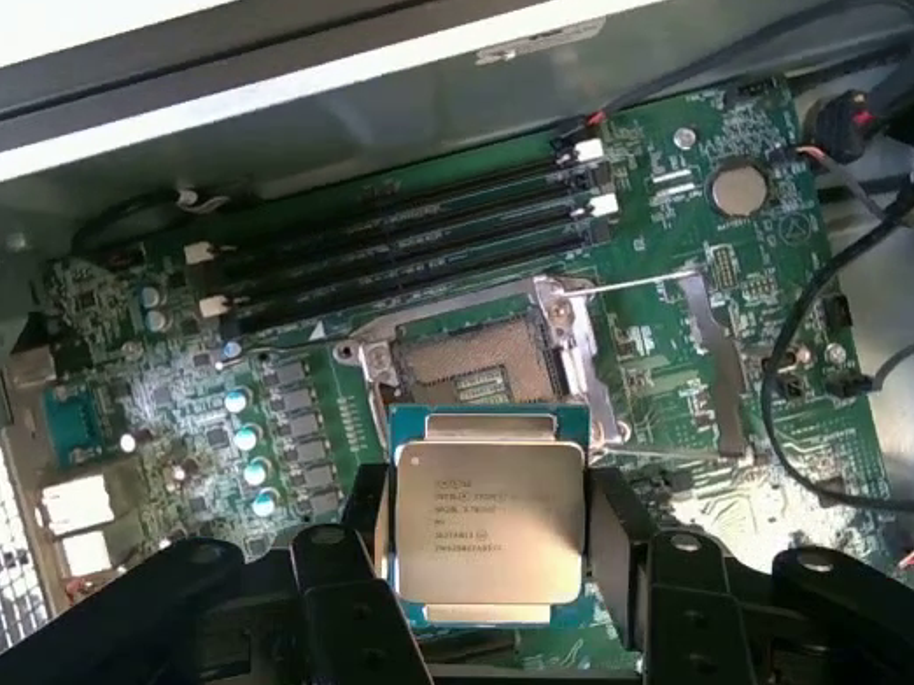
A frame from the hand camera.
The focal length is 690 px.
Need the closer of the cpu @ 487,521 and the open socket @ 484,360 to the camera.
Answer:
the cpu
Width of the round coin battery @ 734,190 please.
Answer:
about 2.3 cm
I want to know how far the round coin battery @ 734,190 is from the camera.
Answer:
about 26.2 cm
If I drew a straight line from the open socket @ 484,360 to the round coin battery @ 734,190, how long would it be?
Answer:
about 11.5 cm
